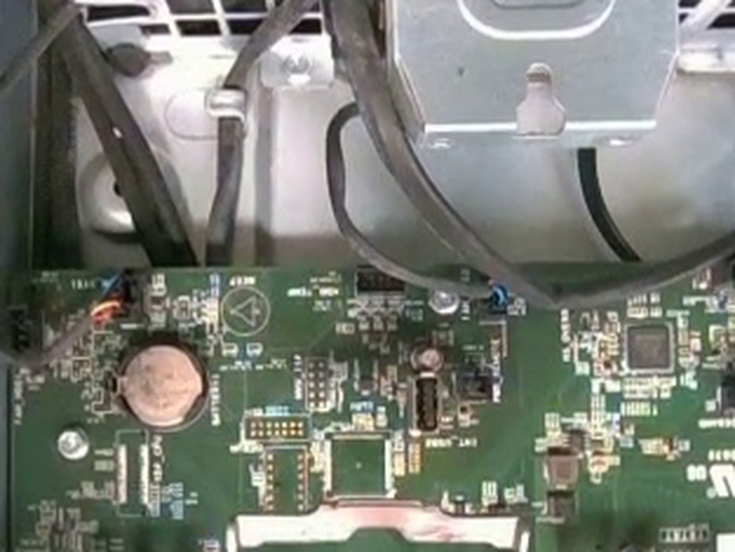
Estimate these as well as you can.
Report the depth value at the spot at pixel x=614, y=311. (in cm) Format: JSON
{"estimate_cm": 24.0}
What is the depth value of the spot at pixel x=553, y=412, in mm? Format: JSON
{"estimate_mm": 235}
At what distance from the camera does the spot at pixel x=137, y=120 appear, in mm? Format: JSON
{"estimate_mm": 262}
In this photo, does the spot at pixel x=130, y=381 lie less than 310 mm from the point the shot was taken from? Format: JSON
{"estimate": true}
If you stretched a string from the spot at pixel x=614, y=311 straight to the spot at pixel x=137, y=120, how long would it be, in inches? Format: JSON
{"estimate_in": 5.4}
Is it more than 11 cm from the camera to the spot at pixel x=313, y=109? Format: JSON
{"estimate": true}
